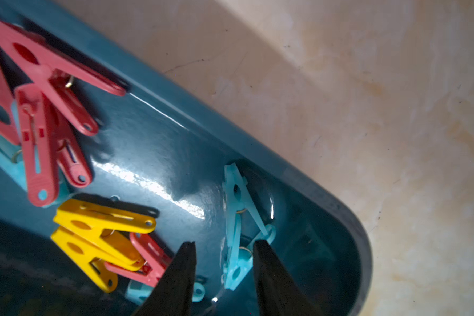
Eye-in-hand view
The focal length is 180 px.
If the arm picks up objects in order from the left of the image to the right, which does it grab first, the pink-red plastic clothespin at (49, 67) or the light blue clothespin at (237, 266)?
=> The pink-red plastic clothespin
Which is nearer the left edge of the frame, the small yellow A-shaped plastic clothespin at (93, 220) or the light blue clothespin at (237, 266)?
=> The small yellow A-shaped plastic clothespin
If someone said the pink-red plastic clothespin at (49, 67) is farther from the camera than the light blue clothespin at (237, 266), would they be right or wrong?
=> Wrong
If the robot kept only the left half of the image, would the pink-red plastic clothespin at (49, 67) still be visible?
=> Yes
